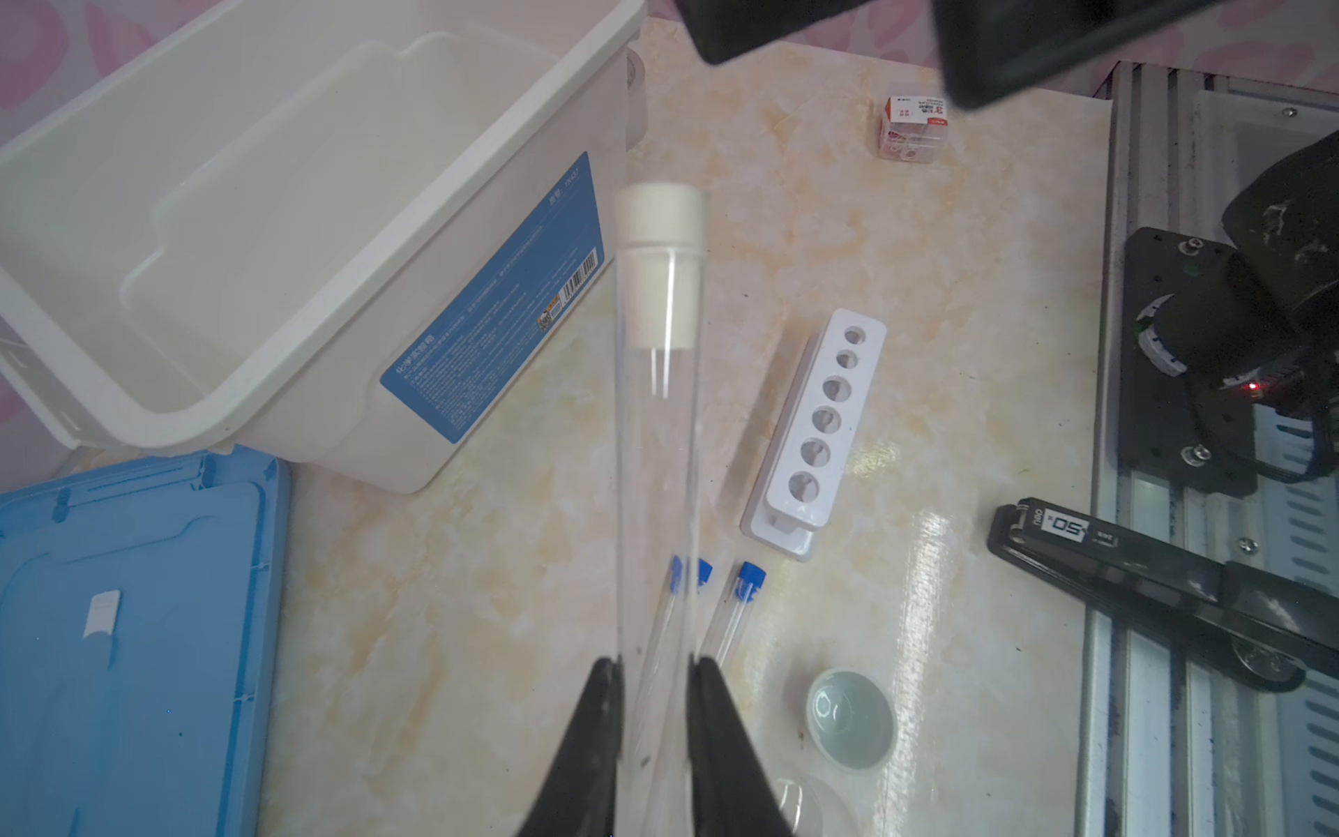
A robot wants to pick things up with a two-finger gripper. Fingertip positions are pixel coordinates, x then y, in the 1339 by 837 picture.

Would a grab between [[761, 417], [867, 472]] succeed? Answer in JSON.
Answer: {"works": true}

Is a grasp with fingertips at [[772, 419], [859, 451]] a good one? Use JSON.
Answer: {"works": true}

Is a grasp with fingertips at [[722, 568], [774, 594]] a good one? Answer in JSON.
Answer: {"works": true}

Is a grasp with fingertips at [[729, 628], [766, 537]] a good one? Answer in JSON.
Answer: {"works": false, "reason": "blocked"}

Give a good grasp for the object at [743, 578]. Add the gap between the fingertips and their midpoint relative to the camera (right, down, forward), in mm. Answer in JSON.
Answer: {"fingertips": [[718, 572], [775, 598]], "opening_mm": 38, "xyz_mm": [61, 100, 298]}

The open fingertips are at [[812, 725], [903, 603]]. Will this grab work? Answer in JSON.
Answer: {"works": false, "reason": "finger_hits_object"}

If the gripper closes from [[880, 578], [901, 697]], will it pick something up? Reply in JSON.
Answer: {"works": false, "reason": "misses"}

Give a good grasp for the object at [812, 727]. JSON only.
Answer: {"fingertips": [[819, 779], [848, 648]]}

